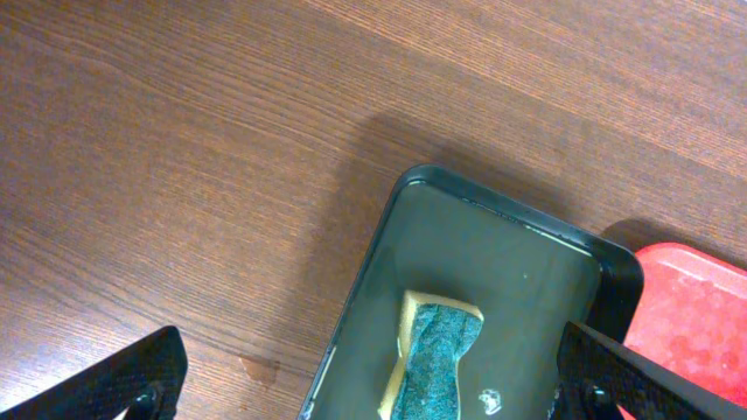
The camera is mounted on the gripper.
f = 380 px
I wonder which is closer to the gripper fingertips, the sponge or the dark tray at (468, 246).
the sponge
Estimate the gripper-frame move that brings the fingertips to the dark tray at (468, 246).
right: 73 mm, then down: 82 mm, then forward: 181 mm
